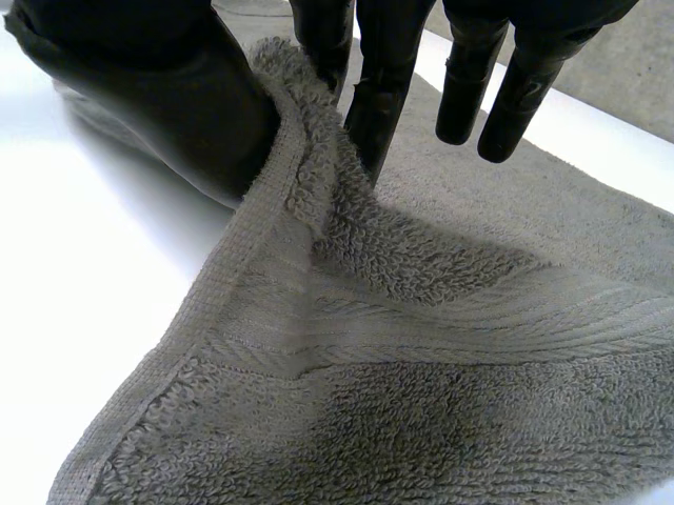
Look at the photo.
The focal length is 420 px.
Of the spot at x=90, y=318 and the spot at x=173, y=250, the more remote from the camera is the spot at x=173, y=250.
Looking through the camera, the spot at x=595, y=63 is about 0.567 meters away.
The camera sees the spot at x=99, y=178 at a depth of 0.349 meters.
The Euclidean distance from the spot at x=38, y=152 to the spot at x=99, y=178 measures 0.064 meters.
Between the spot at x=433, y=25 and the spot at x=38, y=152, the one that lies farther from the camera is the spot at x=433, y=25.
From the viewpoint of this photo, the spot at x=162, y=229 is 0.325 meters away.
